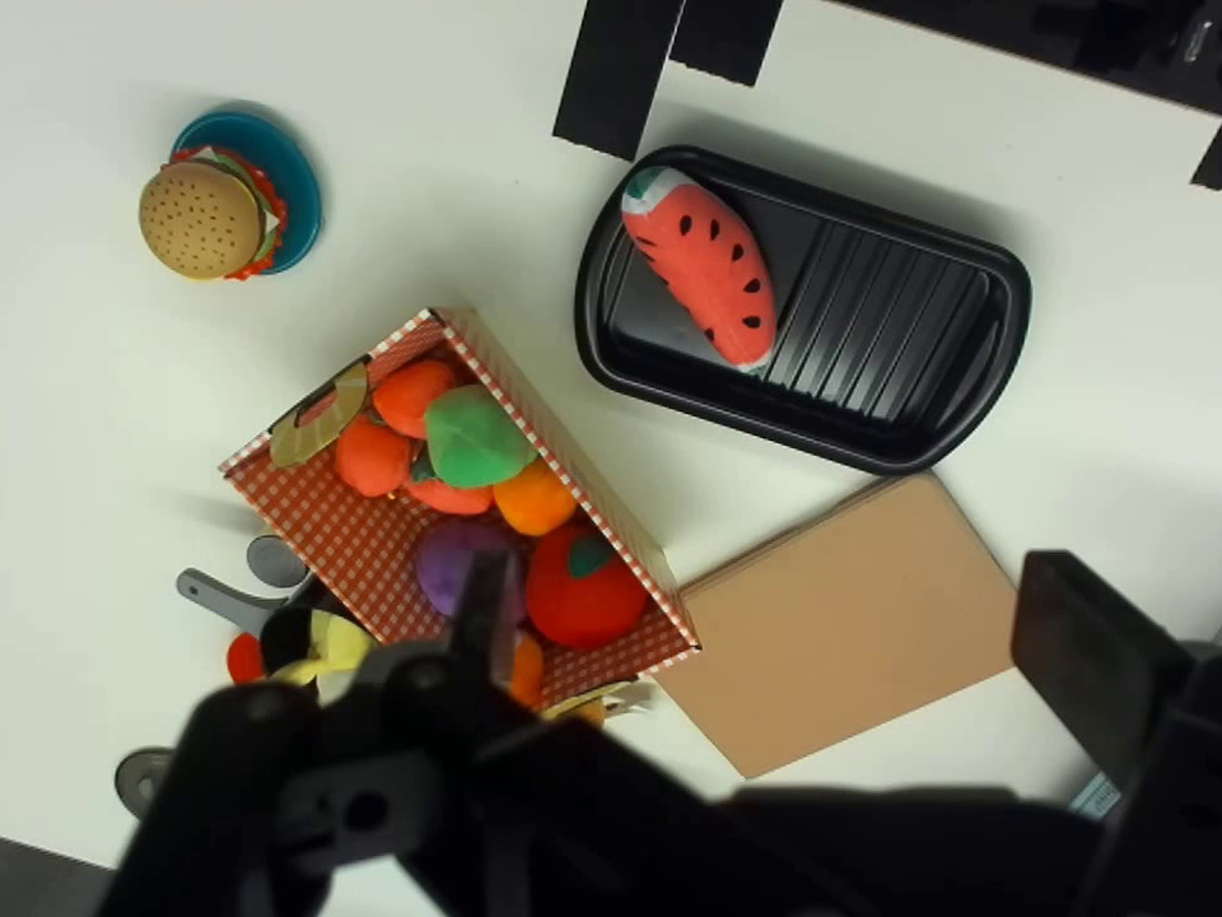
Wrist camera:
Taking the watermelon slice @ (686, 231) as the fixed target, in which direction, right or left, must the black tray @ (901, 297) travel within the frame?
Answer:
Left
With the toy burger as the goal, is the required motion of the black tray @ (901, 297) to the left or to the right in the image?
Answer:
Left
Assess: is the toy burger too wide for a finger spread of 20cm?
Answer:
No
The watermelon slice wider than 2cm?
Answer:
Yes
